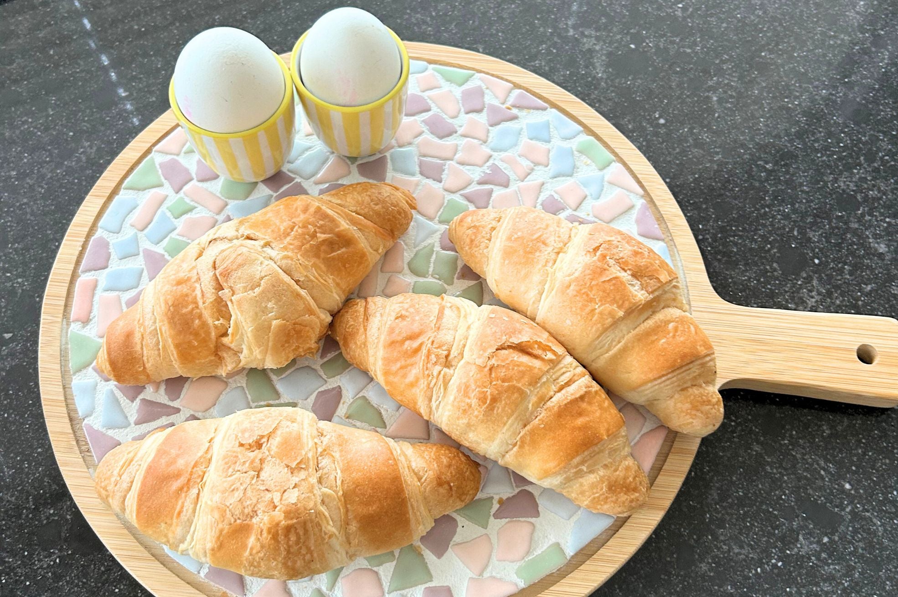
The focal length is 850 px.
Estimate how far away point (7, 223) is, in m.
0.42
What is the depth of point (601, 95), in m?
0.46
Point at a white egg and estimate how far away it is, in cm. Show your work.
Location: (227, 81)
Edges: (175, 65), (283, 97)
Size in the image = √((283 − 175)² + (97 − 65)²) = 113 px
Actual size ≈ 4.5 cm
Distance = focal length × actual size / size in the image = 850 × 4.5 / 113 = 33.8 cm
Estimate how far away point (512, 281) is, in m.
0.35
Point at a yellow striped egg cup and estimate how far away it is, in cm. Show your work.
Location: (246, 144)
Edges: (194, 149), (296, 129)
Size in the image = √((296 − 194)² + (149 − 129)²) = 104 px
Actual size ≈ 4.5 cm
Distance = focal length × actual size / size in the image = 850 × 4.5 / 104 = 36.8 cm
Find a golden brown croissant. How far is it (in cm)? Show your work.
Location: (281, 491)
Edges: (98, 488), (475, 494)
Size in the image = √((475 − 98)² + (494 − 488)²) = 377 px
Actual size ≈ 14.1 cm
Distance = focal length × actual size / size in the image = 850 × 14.1 / 377 = 31.8 cm
